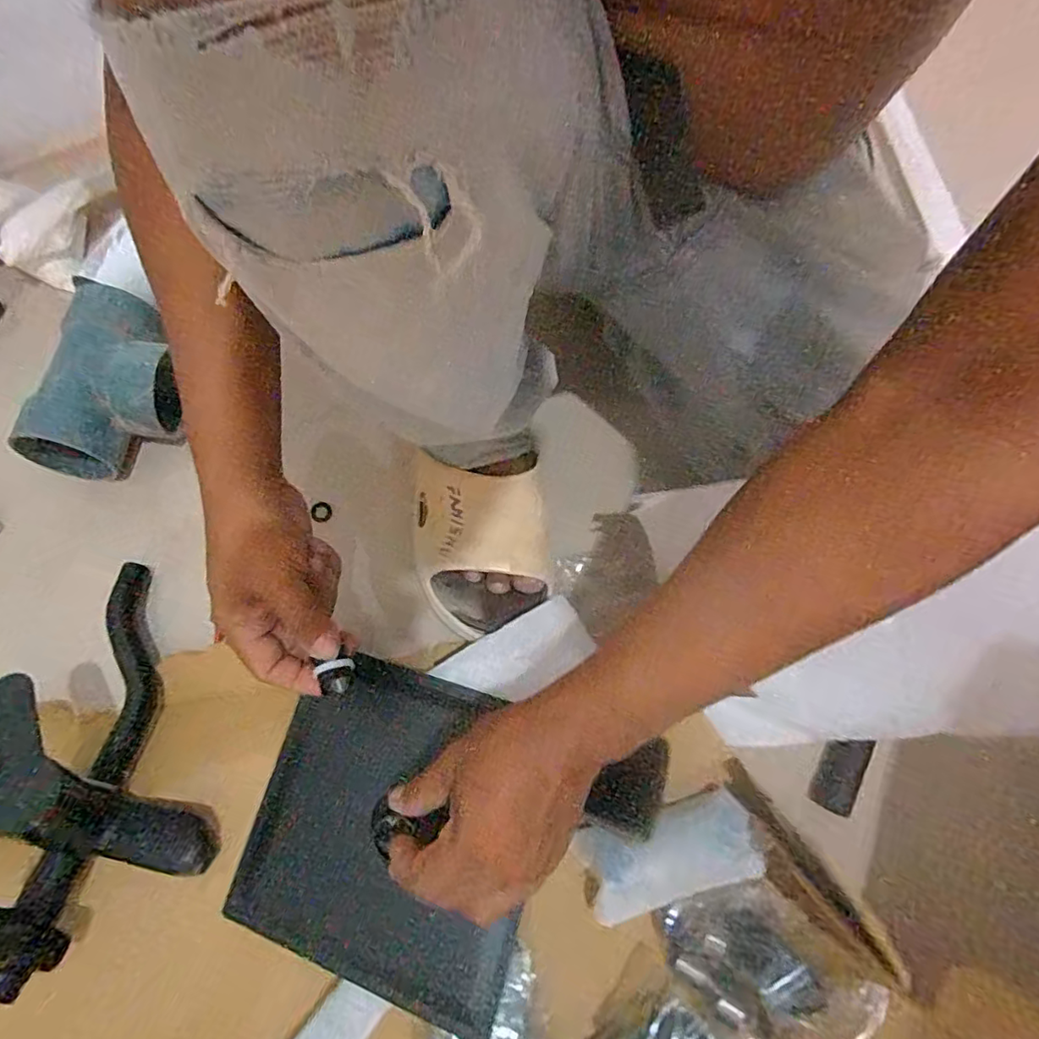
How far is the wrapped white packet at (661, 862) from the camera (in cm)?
39.0
